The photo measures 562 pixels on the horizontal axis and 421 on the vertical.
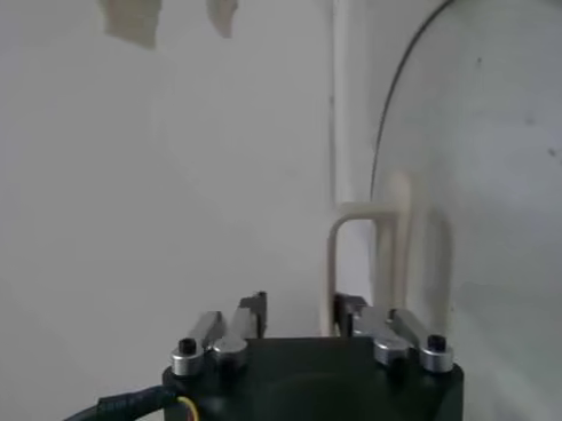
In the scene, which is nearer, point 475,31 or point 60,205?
point 475,31

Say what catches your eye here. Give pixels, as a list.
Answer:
- upright white lid handle (331, 271)

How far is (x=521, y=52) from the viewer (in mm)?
143

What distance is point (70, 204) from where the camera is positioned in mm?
590

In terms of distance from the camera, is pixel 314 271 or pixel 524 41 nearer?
pixel 524 41

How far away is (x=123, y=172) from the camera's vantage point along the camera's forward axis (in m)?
0.583

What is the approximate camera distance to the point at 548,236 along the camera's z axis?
0.135 meters

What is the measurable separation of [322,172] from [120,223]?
33.0 cm

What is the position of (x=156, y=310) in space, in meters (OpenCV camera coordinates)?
(-0.210, 0.168, 0.629)

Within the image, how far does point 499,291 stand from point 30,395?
786 millimetres

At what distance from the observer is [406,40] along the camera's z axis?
0.263 meters

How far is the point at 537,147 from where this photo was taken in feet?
0.453

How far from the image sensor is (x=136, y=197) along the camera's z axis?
591 millimetres

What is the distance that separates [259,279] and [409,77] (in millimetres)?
443

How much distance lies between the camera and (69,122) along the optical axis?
56.4cm

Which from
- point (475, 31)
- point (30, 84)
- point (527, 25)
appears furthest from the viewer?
point (30, 84)

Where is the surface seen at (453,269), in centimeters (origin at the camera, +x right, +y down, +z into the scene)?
(9.4, 3.2, 20.4)

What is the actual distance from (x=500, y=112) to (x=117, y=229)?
57.2 cm
